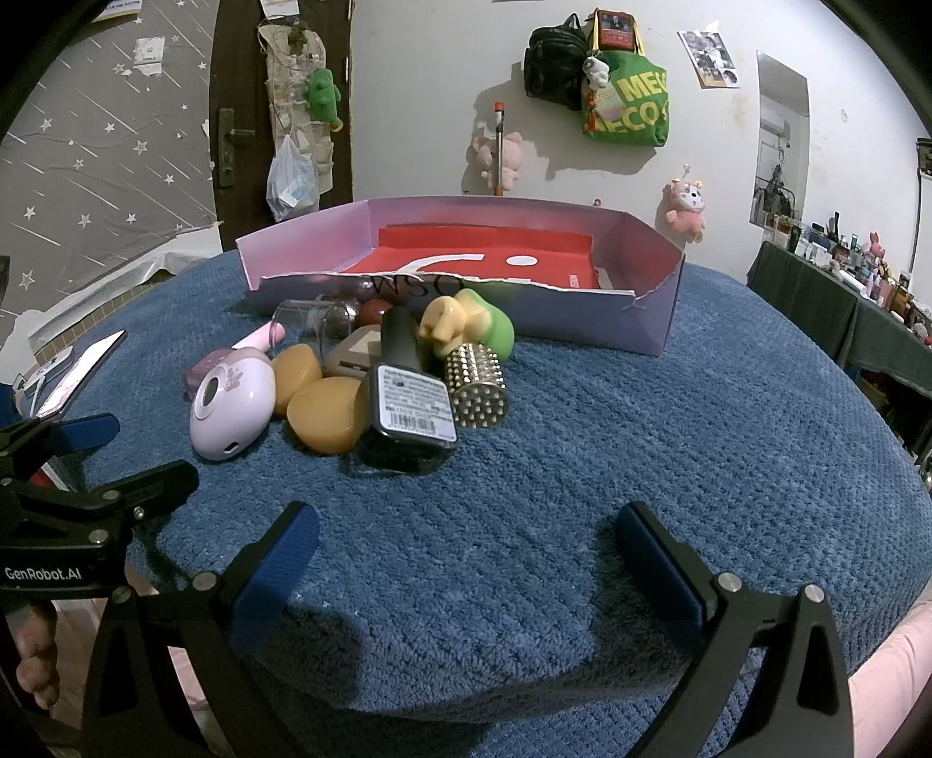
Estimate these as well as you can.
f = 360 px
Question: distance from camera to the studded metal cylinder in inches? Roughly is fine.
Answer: 6 inches

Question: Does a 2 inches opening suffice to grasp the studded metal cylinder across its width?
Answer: Yes

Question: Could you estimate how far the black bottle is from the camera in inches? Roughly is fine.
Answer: 4 inches

